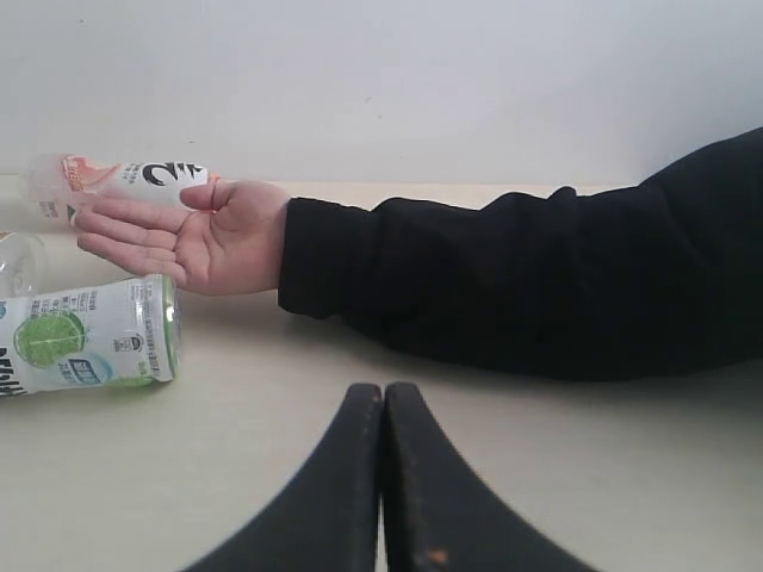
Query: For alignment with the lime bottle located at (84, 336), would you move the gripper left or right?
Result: left
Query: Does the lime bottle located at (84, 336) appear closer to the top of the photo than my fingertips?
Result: yes
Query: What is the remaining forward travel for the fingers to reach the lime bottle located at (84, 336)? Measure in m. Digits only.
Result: 0.212
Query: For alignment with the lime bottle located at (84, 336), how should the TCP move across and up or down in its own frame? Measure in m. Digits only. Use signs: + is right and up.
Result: [-0.172, -0.088]
